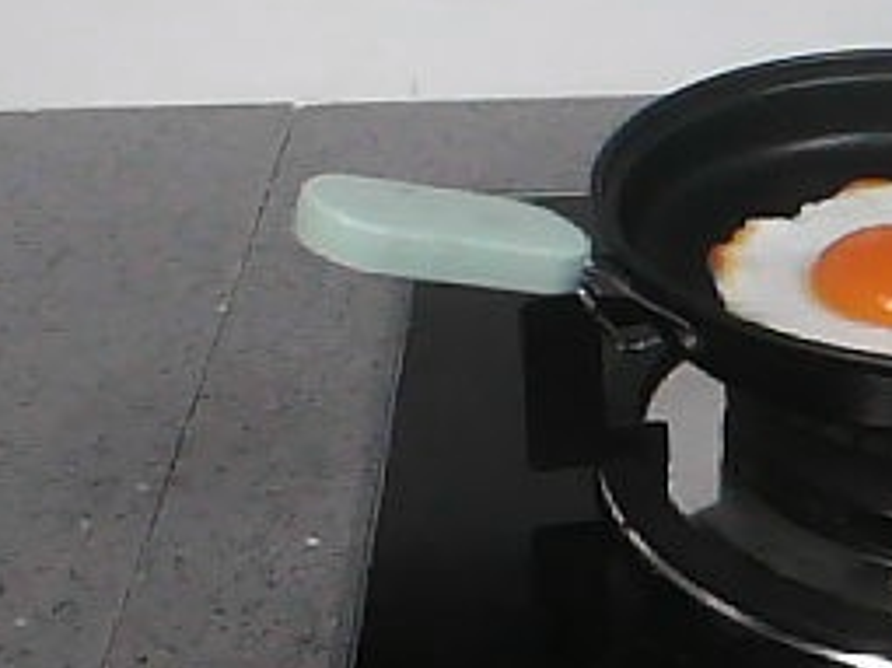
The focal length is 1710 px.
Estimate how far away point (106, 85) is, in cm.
70.4
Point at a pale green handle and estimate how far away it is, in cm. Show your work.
Location: (376, 225)
Edge pixels: (295, 214), (586, 257)
Span in the image = sqrt((586 - 295)^2 + (257 - 214)^2) = 294 px
Physical span ≈ 6.2 cm
Depth = focal length * physical span / span in the image = 1710 * 6.2 / 294 = 36.1 cm
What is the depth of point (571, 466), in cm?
46.5
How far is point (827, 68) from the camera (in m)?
0.484
